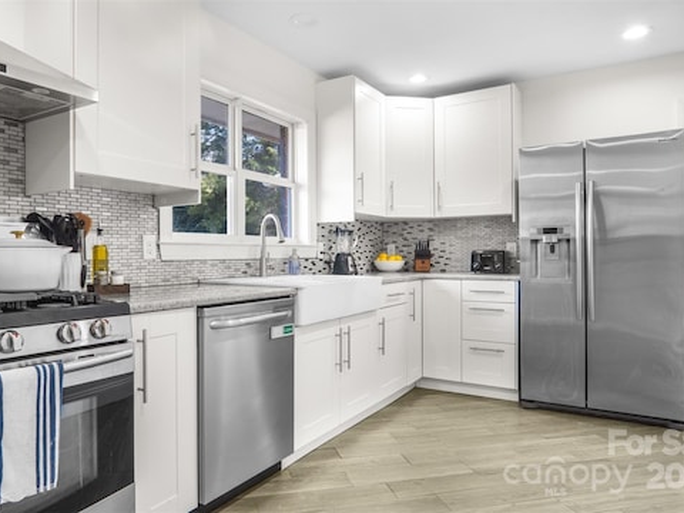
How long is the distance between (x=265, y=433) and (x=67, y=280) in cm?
111

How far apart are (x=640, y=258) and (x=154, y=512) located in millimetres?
3125

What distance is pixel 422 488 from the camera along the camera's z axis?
2403mm

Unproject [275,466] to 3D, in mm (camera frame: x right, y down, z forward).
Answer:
(-330, 1036, 2504)

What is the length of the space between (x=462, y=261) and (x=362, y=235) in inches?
34.9

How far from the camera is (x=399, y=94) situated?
452 centimetres

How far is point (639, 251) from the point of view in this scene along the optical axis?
338 cm

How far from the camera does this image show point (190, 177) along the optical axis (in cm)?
233

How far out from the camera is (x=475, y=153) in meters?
4.17

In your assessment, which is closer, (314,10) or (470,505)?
(470,505)

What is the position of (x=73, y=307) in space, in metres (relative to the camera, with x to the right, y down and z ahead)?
(-0.79, 0.15, 1.44)

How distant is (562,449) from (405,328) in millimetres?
1294

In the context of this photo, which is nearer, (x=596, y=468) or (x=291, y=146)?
(x=596, y=468)

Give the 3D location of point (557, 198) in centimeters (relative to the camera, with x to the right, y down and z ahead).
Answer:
(145, -39, 360)

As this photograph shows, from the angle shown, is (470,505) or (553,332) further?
(553,332)

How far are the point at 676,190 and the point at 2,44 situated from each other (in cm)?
356

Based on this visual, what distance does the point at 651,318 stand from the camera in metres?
3.36

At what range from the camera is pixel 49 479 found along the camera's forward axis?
50.7 inches

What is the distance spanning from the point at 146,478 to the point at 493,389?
2843 mm

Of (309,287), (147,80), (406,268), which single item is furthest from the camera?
(406,268)

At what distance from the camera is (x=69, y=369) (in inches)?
53.7

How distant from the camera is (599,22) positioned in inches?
127

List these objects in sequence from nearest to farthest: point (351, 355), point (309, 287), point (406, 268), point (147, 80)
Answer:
point (147, 80) < point (309, 287) < point (351, 355) < point (406, 268)
